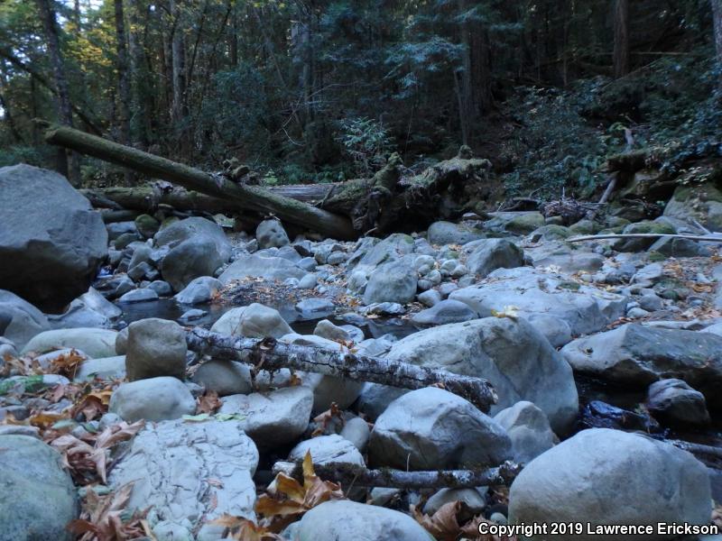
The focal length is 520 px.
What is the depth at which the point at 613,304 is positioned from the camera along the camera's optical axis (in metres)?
5.60

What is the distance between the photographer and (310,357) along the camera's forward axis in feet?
9.62

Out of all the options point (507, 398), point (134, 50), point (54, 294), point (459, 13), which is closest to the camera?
point (507, 398)

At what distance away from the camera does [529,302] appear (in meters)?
5.62

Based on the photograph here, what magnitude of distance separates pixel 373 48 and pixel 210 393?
13795 millimetres

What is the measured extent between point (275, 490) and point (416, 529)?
2.11 feet

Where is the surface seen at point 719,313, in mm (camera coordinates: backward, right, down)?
(-5281, 3654, 437)

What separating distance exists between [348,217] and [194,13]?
9.71m

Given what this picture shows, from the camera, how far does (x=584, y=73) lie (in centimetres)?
1717

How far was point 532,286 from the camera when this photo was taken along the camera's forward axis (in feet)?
19.8

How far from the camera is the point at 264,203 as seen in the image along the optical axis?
10289 mm

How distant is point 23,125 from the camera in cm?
1952

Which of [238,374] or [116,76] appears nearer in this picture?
[238,374]

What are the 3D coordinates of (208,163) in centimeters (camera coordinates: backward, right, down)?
(-1517, -448, -313)

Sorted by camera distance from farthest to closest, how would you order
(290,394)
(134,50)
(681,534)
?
(134,50)
(290,394)
(681,534)

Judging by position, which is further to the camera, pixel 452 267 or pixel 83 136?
pixel 83 136

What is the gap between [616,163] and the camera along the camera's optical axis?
10.5m

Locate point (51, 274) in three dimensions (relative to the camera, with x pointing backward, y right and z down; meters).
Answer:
(-5.34, -3.18, 0.04)

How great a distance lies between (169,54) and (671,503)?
2017cm

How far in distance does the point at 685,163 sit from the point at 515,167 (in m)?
5.01

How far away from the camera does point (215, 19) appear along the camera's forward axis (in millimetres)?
16391

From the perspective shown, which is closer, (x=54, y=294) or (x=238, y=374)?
(x=238, y=374)

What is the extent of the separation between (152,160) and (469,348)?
8.20m
